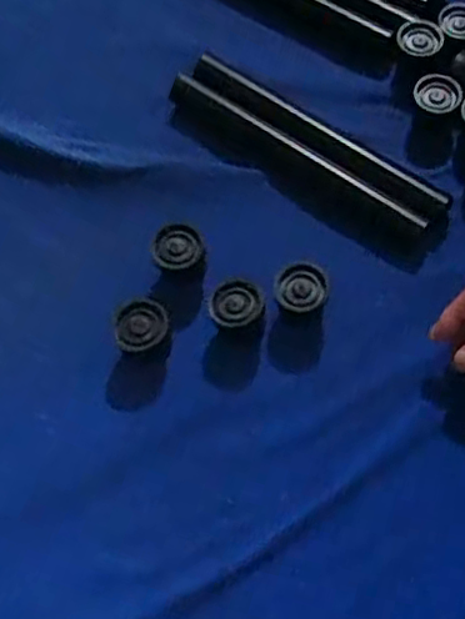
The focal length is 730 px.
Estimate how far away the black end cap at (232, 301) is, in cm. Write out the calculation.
Edges: (208, 305), (264, 305)
Actual span ≈ 3.6 cm
Apparent span = 264 - 208 = 56 px
Distance from the camera = focal length × actual span / apparent span = 730 × 3.6 / 56 = 46.9 cm
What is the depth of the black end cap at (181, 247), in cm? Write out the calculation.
Edges: (151, 249), (204, 249)
Actual span ≈ 3.5 cm
Apparent span = 204 - 151 = 53 px
Distance from the camera = focal length × actual span / apparent span = 730 × 3.5 / 53 = 48.2 cm
